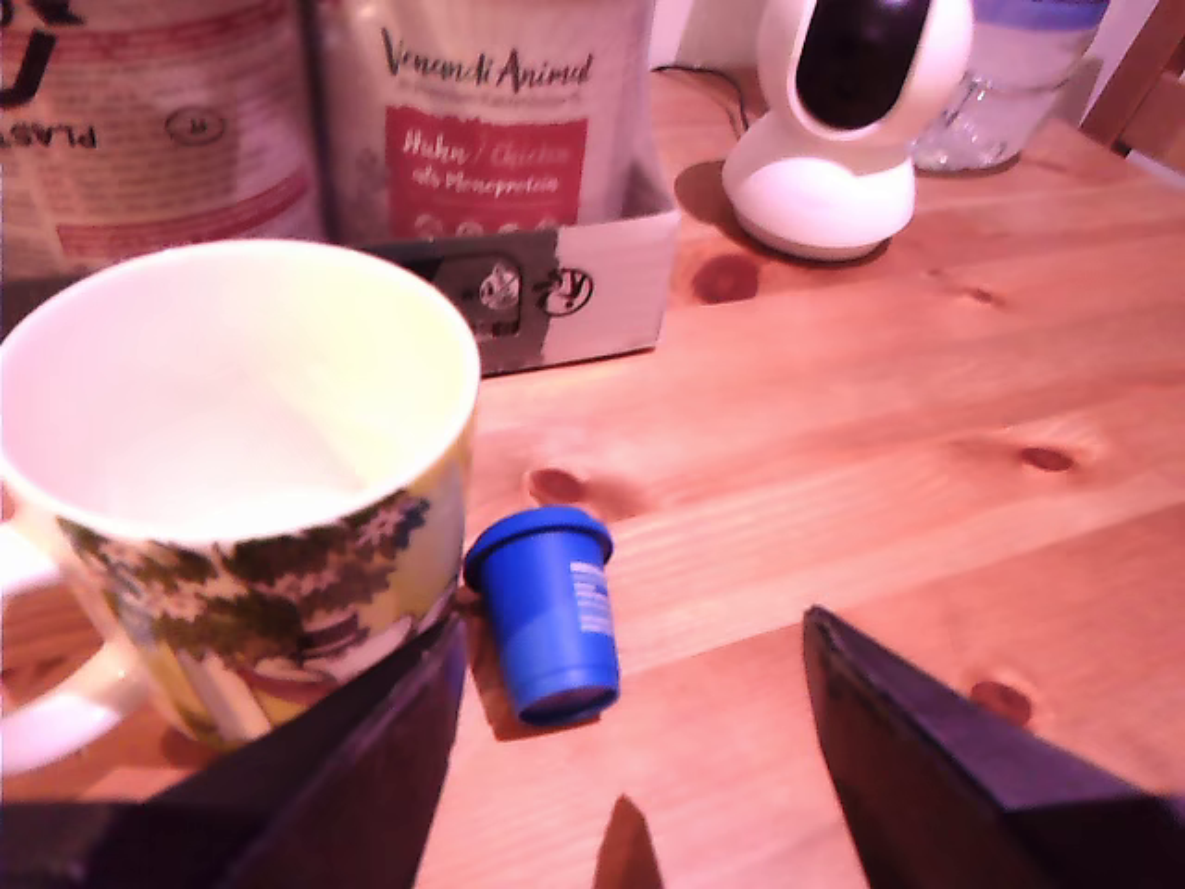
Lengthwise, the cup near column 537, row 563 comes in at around 1.9 inches.
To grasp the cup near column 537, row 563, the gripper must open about 1.1 inches.
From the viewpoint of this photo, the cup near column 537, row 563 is 7.4 inches away.
